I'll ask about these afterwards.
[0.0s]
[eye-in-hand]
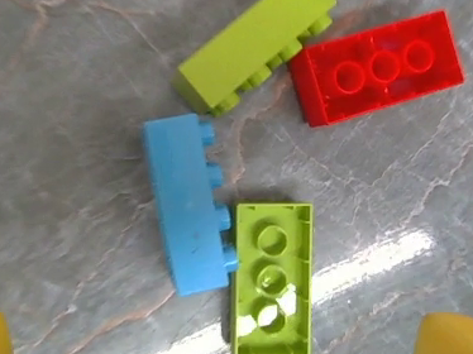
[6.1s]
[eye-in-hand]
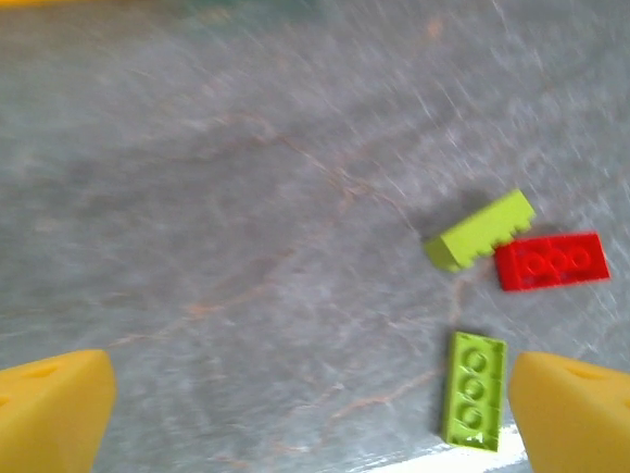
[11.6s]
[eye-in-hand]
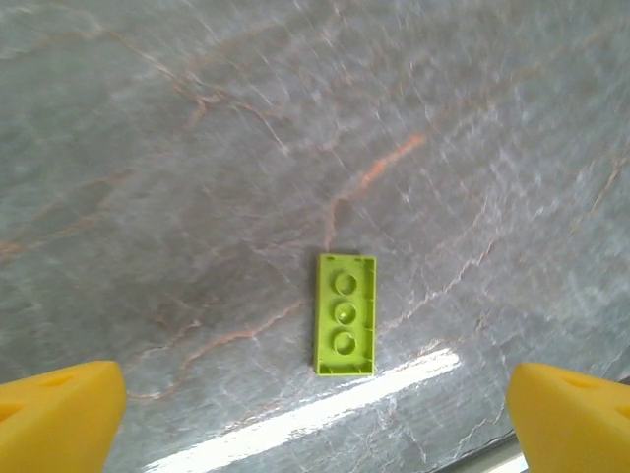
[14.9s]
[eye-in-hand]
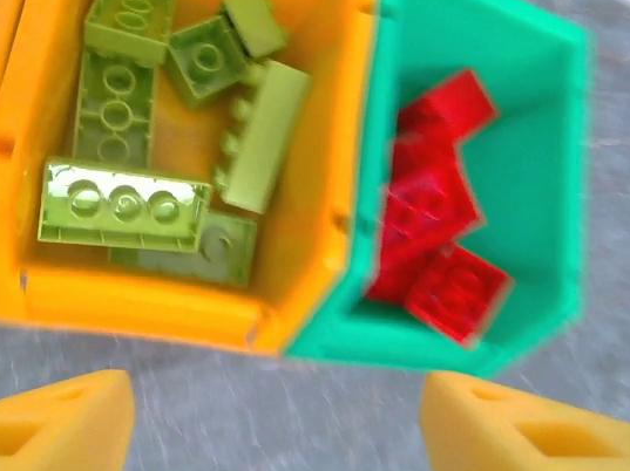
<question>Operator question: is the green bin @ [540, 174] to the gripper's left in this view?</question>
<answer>No</answer>
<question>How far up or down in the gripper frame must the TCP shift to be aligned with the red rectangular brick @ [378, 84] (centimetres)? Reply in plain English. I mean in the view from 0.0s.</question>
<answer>Approximately 0.9 cm up.</answer>
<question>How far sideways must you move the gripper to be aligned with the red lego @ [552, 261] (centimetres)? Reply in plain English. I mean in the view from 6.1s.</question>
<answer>Approximately 15.6 cm right.</answer>
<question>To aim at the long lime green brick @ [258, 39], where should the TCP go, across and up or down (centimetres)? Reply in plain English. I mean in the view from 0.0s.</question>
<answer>Jog 1.7 cm right and 3.0 cm up.</answer>
